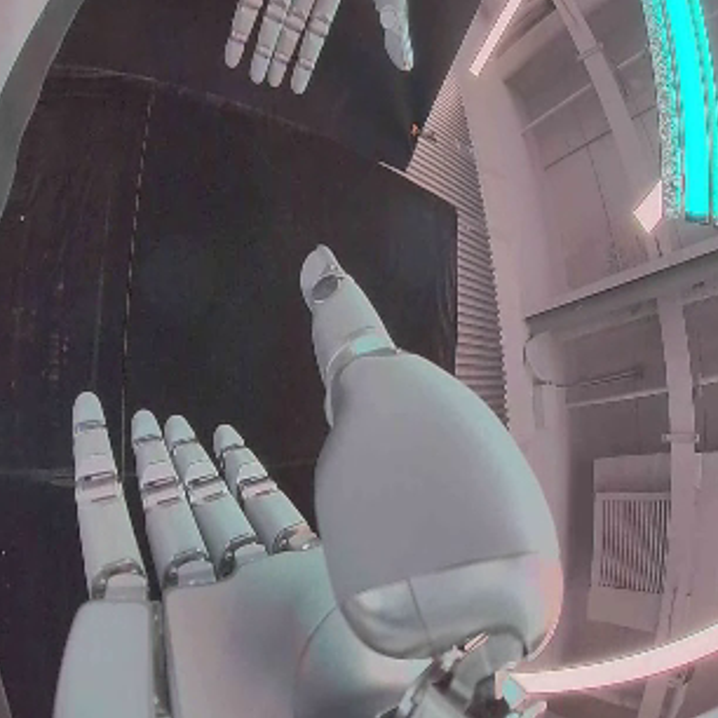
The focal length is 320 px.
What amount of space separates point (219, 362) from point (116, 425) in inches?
11.50

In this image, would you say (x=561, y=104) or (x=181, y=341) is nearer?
(x=181, y=341)

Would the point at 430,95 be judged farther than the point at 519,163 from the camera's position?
No

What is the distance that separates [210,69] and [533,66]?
2710mm

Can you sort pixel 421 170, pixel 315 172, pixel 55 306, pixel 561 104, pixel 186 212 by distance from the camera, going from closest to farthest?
pixel 55 306 → pixel 186 212 → pixel 315 172 → pixel 421 170 → pixel 561 104

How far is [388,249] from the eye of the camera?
106.8 centimetres

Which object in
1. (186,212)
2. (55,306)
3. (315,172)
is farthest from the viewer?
(315,172)

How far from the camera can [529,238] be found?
6.491ft

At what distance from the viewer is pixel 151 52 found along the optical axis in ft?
1.943

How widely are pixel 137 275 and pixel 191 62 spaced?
523 mm

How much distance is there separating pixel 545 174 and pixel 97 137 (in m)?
2.934

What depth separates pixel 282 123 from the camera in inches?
33.75

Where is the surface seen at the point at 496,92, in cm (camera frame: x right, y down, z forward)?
(113.4, -168.8, 208.3)

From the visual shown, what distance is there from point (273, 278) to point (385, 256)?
0.410 m

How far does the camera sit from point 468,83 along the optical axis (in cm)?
181.4

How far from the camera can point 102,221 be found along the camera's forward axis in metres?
0.581

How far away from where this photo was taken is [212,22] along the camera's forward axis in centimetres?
64.6

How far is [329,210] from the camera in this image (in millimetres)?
940

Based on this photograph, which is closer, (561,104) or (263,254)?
(263,254)

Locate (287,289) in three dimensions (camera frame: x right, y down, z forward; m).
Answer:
(-0.196, -0.154, 0.852)

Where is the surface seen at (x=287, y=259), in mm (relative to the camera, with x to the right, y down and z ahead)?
(-198, -225, 857)

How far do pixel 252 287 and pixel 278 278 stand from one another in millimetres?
78

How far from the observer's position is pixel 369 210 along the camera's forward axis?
3.383 feet
